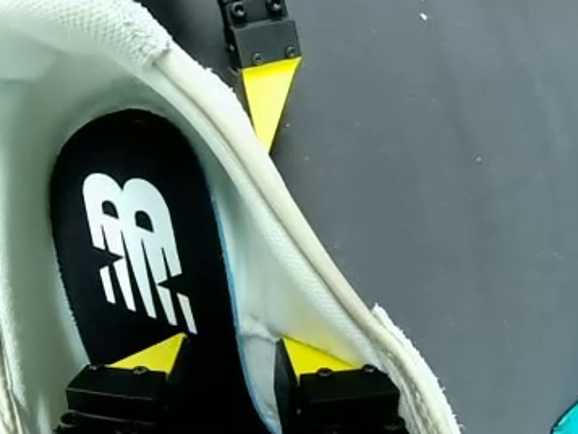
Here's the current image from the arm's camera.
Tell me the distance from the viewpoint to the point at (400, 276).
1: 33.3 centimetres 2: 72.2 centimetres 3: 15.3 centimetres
3: 15.3 centimetres
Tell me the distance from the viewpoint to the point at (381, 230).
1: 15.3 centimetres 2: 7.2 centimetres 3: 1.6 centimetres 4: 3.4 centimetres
1: 15.3 centimetres
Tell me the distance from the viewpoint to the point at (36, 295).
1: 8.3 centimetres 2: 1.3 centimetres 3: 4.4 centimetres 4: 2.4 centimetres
1: 8.3 centimetres
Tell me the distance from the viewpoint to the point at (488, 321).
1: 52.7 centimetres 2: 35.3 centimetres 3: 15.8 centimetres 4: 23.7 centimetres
3: 15.8 centimetres
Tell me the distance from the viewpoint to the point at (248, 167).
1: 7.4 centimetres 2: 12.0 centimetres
1: 7.4 centimetres
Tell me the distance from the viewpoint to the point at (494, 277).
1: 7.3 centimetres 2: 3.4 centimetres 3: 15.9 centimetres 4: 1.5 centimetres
3: 15.9 centimetres
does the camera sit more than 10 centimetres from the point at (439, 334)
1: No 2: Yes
2: Yes
